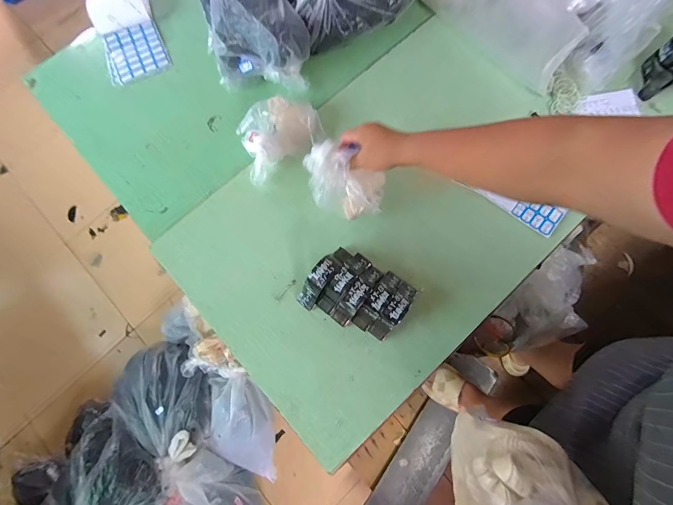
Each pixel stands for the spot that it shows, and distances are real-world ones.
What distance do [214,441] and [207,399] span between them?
0.131m

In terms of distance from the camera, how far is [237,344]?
0.584m

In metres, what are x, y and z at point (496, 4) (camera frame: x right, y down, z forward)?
(0.326, -0.505, 0.687)

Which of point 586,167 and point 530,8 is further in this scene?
point 530,8

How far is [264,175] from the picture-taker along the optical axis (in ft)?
2.151

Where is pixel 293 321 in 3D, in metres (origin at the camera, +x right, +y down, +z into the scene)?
(-0.078, 0.123, 0.604)

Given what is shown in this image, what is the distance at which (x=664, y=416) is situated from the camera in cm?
23.3

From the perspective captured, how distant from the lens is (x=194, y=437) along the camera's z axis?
3.478 feet

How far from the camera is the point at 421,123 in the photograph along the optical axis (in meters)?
0.759

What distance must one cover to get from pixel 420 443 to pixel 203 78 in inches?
46.87

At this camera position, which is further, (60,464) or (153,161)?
(60,464)

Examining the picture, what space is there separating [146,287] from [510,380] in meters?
1.465

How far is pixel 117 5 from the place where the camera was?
728 millimetres

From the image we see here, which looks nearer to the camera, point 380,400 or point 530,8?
point 380,400

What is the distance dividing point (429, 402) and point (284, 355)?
0.747m

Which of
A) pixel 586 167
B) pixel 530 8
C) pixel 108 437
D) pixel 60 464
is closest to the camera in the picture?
pixel 586 167

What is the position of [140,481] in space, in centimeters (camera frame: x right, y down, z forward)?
(-56.4, 65.7, 96.5)

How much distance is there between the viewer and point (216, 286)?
613 mm

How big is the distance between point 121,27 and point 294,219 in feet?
1.976

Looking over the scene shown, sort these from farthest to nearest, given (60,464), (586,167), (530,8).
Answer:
(60,464)
(530,8)
(586,167)

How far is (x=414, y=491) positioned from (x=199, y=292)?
0.930 metres

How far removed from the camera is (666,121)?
0.278 metres

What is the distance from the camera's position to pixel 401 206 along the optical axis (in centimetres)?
66.0
